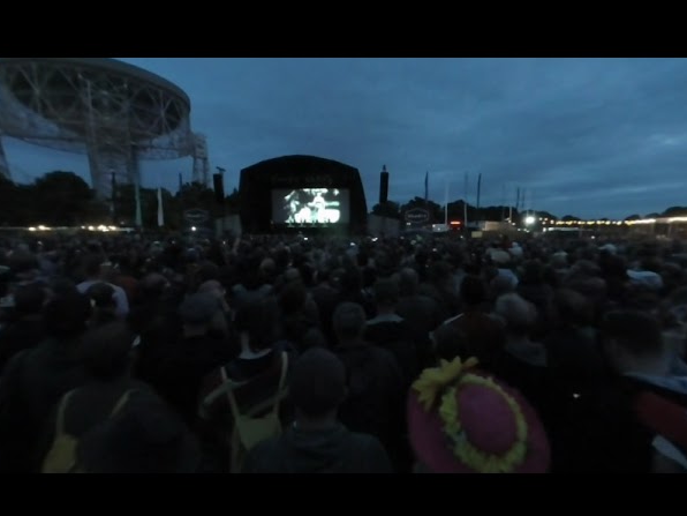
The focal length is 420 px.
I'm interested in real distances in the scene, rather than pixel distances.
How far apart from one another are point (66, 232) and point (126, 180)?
109 feet

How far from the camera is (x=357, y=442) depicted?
1534 millimetres

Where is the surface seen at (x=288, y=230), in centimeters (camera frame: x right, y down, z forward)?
(-233, -117, 1785)

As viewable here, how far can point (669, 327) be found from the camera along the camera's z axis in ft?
9.24

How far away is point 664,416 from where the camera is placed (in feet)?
4.92

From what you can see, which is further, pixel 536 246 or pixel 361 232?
pixel 361 232

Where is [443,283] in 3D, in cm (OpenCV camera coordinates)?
(120, 31, 501)

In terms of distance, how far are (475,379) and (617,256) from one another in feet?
14.9

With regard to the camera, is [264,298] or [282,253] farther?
[282,253]

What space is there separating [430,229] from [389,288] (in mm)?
38318

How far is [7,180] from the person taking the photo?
3937cm

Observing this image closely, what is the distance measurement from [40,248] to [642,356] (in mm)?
13150

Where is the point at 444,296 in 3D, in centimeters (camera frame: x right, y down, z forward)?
(116, 44, 482)

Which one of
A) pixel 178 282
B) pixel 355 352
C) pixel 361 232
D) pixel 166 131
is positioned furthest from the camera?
pixel 166 131

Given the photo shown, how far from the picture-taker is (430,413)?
161 centimetres

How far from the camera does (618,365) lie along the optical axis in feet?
6.26

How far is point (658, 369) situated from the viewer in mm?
1823

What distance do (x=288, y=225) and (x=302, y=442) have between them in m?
16.5

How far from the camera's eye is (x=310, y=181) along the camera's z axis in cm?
1676

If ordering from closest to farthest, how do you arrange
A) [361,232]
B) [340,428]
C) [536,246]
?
[340,428] < [536,246] < [361,232]

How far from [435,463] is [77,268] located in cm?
546

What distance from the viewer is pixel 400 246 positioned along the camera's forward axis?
11926 millimetres

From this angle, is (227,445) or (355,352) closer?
(227,445)
